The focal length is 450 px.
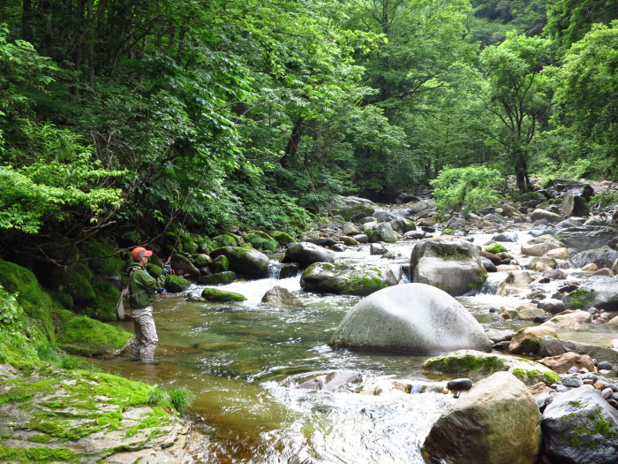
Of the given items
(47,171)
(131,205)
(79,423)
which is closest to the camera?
(79,423)

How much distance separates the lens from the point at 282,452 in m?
4.09

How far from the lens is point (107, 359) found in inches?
263

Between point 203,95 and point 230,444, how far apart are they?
21.0ft

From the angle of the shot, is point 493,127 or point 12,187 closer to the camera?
point 12,187

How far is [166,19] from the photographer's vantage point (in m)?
10.4

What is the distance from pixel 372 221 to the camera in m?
26.3

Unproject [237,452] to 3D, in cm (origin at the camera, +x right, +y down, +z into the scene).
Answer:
(-65, 199, 405)

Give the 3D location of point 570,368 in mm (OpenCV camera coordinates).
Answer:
(3436, 1796, 5898)

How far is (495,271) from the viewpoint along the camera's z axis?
13.6 metres

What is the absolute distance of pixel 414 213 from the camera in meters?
30.9

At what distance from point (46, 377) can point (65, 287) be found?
15.6 feet

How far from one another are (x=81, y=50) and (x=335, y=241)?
12.8 meters

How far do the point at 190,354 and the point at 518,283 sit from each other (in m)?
9.16

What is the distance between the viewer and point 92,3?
10023 millimetres

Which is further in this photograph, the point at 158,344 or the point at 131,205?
the point at 131,205

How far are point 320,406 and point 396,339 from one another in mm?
2495

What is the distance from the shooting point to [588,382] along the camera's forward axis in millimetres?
5176

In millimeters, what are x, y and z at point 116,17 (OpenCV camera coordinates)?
(-4714, -5267, 11031)

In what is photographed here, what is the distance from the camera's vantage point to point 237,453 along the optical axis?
4.05 m

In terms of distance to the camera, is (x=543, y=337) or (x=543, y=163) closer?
(x=543, y=337)

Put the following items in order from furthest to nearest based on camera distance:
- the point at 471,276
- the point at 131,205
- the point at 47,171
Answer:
the point at 471,276
the point at 131,205
the point at 47,171

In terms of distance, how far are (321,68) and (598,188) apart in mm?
27865
